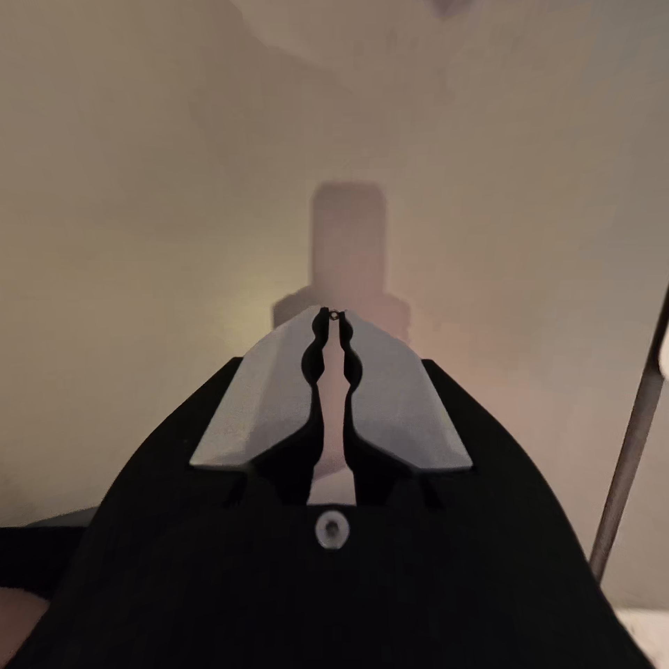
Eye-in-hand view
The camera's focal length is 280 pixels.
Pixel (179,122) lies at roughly 16.4 cm from the camera.
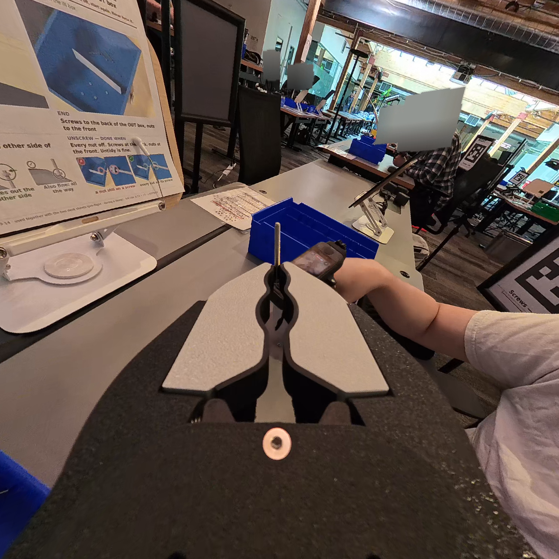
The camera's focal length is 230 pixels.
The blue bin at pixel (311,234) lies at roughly 68.8 cm from the camera.
